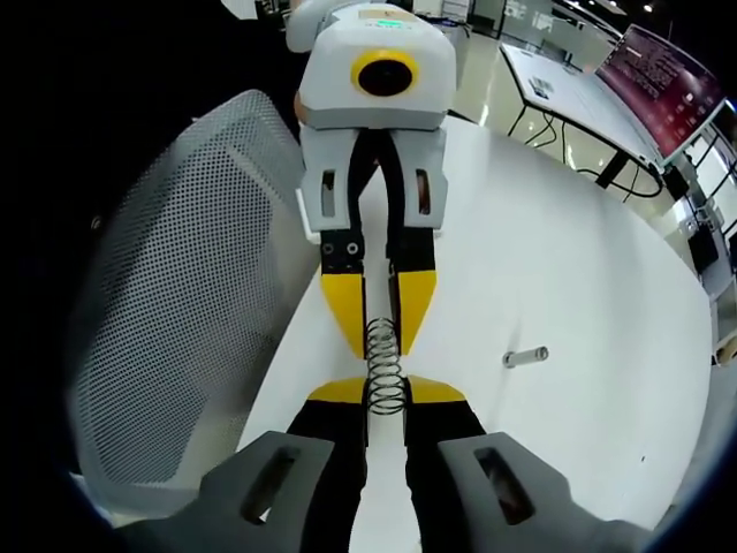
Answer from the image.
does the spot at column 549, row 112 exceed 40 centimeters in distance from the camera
Nope.

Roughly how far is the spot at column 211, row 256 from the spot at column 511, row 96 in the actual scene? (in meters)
Close to 2.765 meters.

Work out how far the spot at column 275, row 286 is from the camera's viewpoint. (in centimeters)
It's roughly 24.5 centimeters from the lens.

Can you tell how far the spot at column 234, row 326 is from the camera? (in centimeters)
Estimated at 20.5 centimeters.

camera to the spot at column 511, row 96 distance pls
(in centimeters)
The depth is 170.6 centimeters.

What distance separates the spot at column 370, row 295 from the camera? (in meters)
Approximately 0.232 meters.

